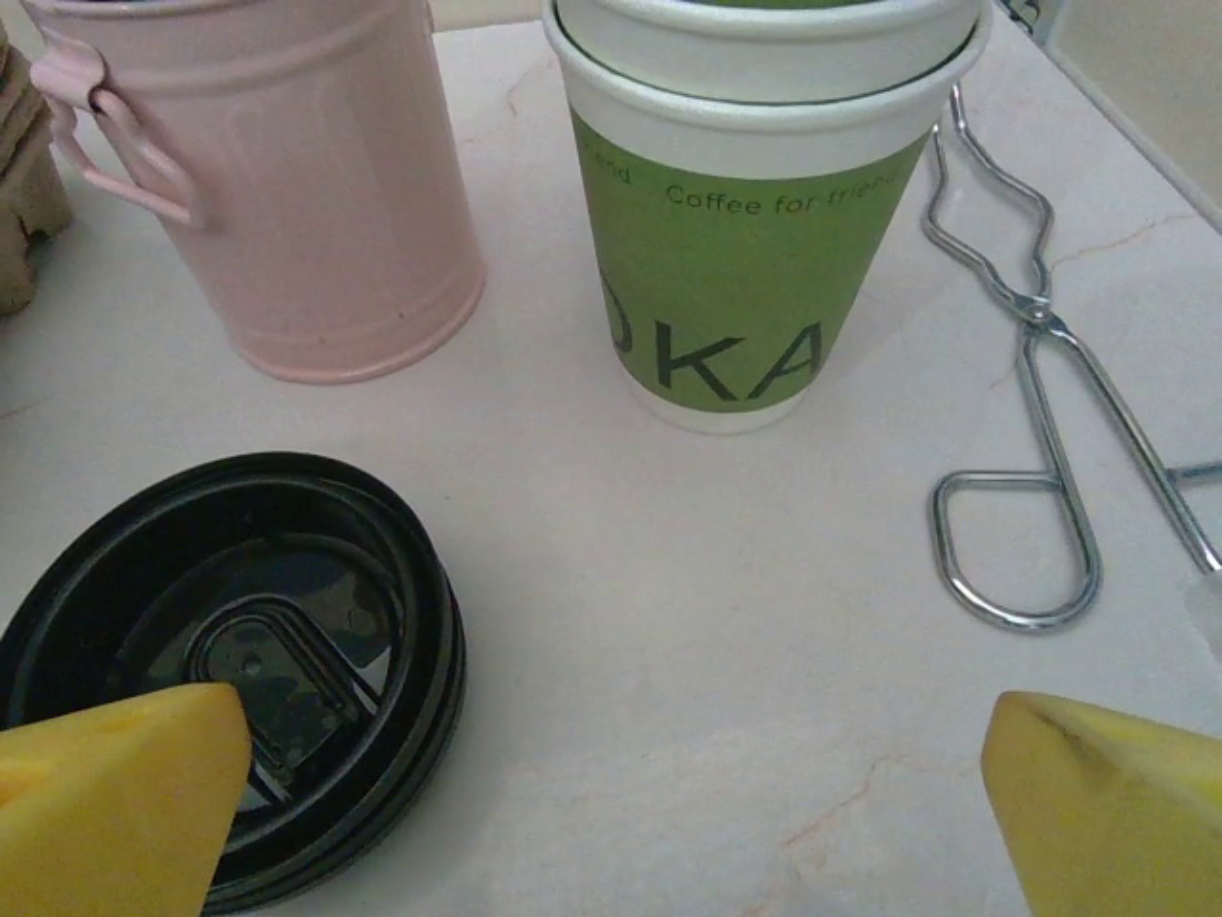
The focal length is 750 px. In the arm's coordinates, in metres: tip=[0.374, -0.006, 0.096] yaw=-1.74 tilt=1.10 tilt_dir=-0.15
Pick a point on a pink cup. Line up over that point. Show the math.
Pink cup: pixel (289, 191)
Spot straight below the gripper: (628, 842)
Offset right in the picture: about -0.081 m
Offset up in the picture: about 0.132 m
Picture right, in the arm's axes = (cos(yaw), sin(yaw)) = (cos(-1.74), sin(-1.74)) = (-0.168, -0.986)
Picture up, in the arm's axes = (-sin(yaw), cos(yaw)) = (0.986, -0.168)
Move = offset right * picture right + offset up * picture up = -0.081 * (-0.168, -0.986) + 0.132 * (0.986, -0.168) = (0.144, 0.058) m
New position = tip + move = (0.374, -0.006) + (0.144, 0.058) = (0.518, 0.052) m
Distance to move = sqrt(0.144^2 + 0.058^2) = 0.155 m
Lined up before the move (within 0.02 m)? 0.155 >= 0.02, so no
